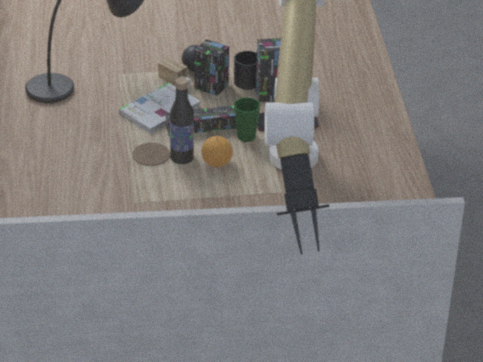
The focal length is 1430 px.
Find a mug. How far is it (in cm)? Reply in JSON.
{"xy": [245, 69], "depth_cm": 379.8}
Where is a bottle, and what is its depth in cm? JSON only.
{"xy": [182, 125], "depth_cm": 349.4}
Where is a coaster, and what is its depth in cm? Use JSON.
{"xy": [151, 154], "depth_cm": 359.1}
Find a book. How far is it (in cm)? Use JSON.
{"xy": [153, 108], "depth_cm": 373.1}
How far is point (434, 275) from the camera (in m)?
3.361
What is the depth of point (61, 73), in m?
3.884
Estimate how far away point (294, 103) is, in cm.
310.0
